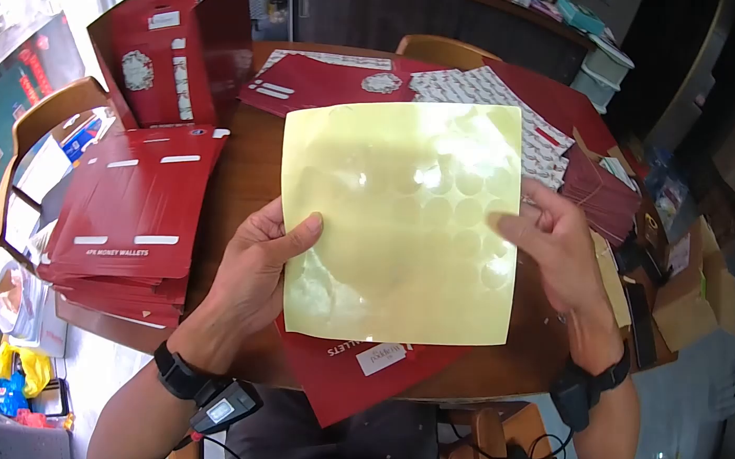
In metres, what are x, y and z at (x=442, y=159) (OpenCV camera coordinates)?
(0.065, -0.058, 0.265)

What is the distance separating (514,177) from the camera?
26.3cm

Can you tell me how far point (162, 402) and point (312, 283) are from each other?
7.14 inches

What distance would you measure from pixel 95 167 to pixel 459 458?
0.869 m

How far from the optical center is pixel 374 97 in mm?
505

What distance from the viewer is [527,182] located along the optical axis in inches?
10.91

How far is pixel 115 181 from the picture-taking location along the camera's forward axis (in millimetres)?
327

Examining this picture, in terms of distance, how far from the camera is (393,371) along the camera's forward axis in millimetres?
329

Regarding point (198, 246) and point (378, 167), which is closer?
point (378, 167)

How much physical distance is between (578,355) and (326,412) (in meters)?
0.266

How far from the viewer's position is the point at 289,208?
282mm

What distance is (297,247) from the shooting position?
27.2 centimetres

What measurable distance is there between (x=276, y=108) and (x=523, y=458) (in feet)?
2.941

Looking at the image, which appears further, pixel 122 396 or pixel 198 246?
pixel 198 246

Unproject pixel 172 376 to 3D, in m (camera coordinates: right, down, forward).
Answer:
(-0.165, 0.130, 0.221)

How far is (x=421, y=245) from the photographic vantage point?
0.275 meters

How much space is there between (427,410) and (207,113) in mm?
664

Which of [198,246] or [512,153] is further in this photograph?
[198,246]

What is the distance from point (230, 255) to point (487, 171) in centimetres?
23.4

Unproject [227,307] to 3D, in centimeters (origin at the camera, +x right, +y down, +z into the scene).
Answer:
(-11.4, 6.5, 24.2)

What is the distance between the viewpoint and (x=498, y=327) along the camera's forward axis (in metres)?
0.274
